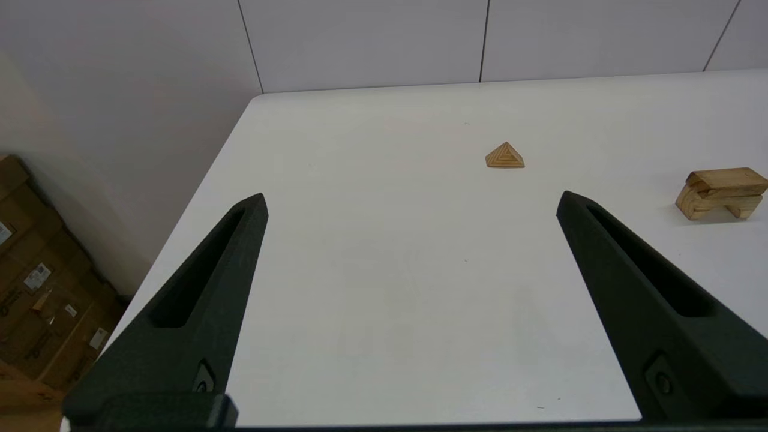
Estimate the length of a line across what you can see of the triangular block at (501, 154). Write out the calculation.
Physical size ≈ 3.9 cm
Edge pixels: (488, 154), (519, 154)
Size in pixels = 519 - 488 = 31 px
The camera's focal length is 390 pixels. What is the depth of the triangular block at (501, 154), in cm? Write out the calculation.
Depth = focal length · physical size / size in pixels = 390 · 3.9 / 31 = 49.1 cm
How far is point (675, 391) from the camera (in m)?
0.07
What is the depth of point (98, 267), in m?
1.14
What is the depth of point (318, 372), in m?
0.30
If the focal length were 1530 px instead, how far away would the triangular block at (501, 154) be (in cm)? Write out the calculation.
Depth = focal length · physical size / size in pixels = 1530 · 3.9 / 31 = 192.5 cm
